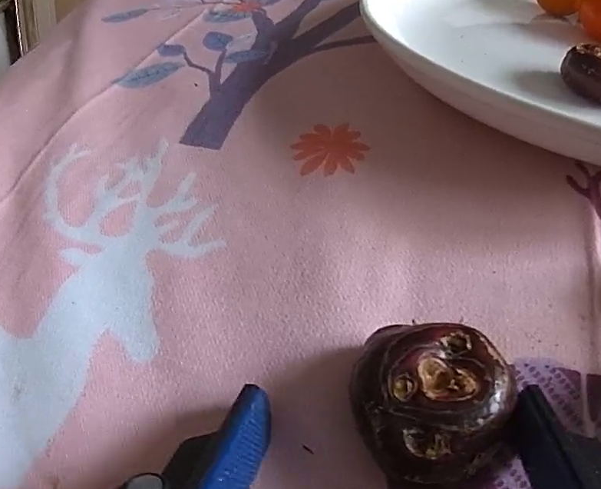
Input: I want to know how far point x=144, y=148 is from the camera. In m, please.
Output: 0.214 m or so.
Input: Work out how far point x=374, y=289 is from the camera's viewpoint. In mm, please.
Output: Estimated at 145 mm.
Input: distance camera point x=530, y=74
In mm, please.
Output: I'd estimate 213 mm.
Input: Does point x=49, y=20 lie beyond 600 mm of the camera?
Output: Yep.
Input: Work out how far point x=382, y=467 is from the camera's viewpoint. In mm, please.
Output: Depth: 104 mm.
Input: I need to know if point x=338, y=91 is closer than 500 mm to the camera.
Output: Yep.
